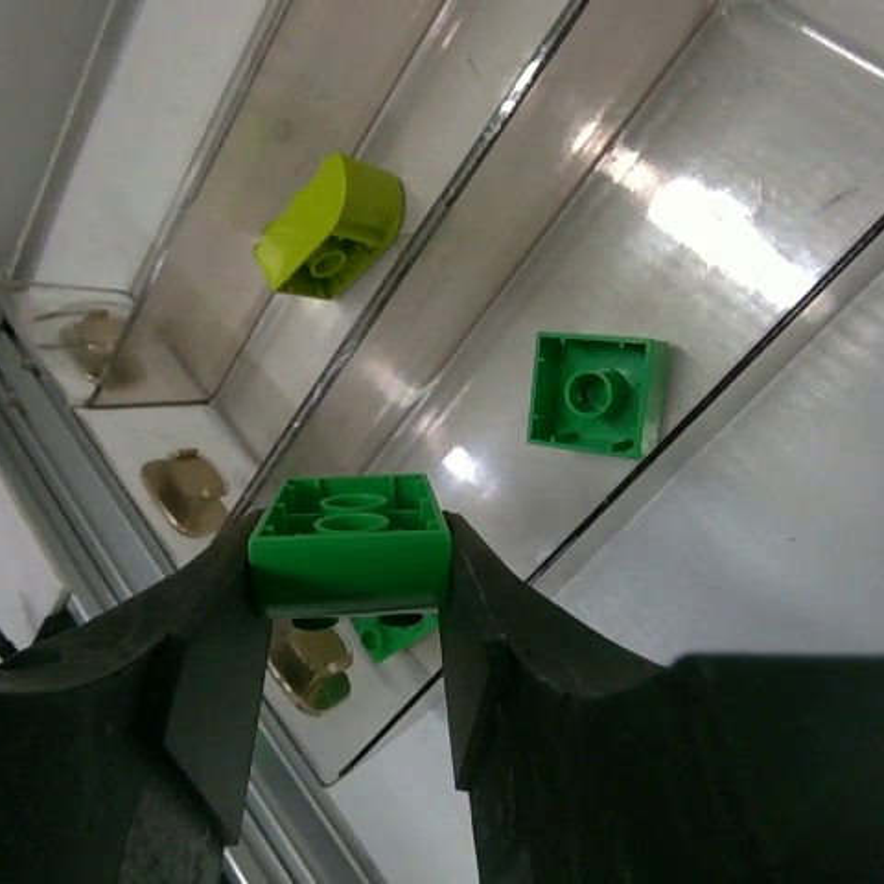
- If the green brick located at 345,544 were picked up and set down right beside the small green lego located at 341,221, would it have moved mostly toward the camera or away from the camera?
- Away from the camera.
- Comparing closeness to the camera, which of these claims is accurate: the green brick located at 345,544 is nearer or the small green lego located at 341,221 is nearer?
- The green brick is nearer.
